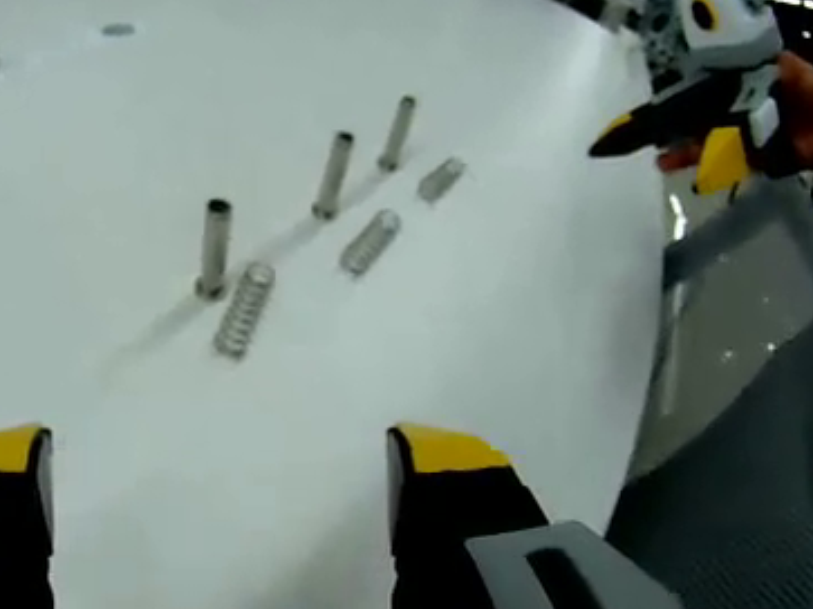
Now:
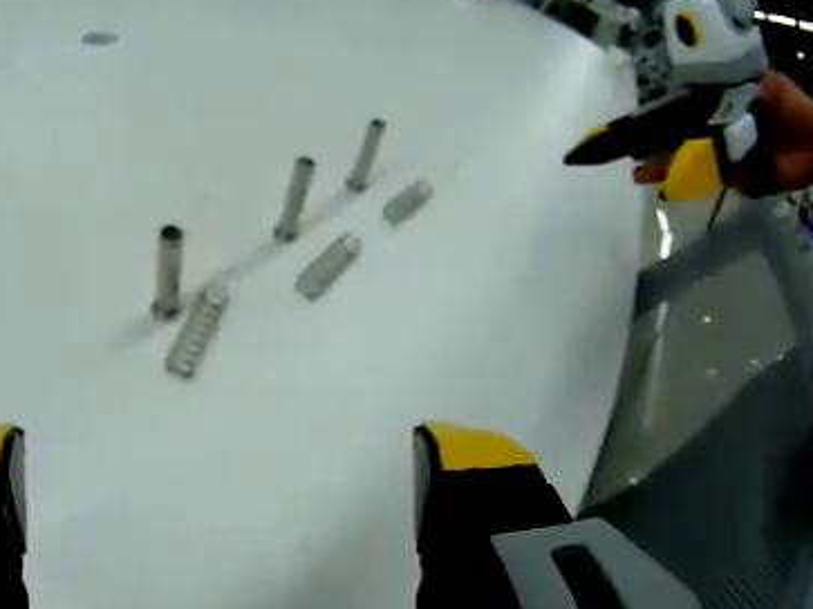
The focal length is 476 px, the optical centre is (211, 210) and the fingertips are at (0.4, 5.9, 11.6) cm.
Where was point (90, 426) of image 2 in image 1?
[133, 412]
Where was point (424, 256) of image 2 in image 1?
[459, 233]
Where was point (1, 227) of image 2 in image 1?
[30, 215]
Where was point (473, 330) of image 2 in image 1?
[512, 305]
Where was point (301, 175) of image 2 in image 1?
[339, 151]
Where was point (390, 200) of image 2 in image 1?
[424, 178]
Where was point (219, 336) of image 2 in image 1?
[266, 315]
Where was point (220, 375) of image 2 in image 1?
[267, 355]
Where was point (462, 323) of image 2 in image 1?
[501, 299]
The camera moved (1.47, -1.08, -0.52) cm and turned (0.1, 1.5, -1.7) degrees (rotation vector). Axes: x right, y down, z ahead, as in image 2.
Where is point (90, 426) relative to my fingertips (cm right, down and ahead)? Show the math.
Same point in image 1: (133, 412)
Lens distortion: too large to triangulate
Depth ≈ 19.6 cm
Right of the camera ≈ -5.5 cm
Down from the camera ≈ 9.8 cm
Offset = (right, down, depth) - fingertips = (-5.5, 9.8, 19.6) - (0.4, 5.9, 11.6) = (-5.9, 3.9, 8.0) cm
Between the fingers? no
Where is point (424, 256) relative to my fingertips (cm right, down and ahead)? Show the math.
Same point in image 1: (459, 233)
Lens distortion: too large to triangulate
Depth ≈ 30.3 cm
Right of the camera ≈ 14.6 cm
Down from the camera ≈ 3.1 cm
Offset = (right, down, depth) - fingertips = (14.6, 3.1, 30.3) - (0.4, 5.9, 11.6) = (14.2, -2.8, 18.7) cm
Between the fingers? no
